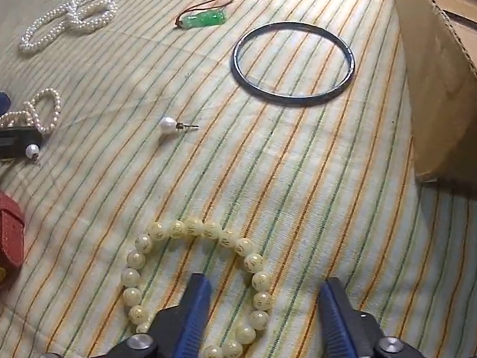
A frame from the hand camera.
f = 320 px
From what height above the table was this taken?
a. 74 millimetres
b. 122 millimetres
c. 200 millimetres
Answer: b. 122 millimetres
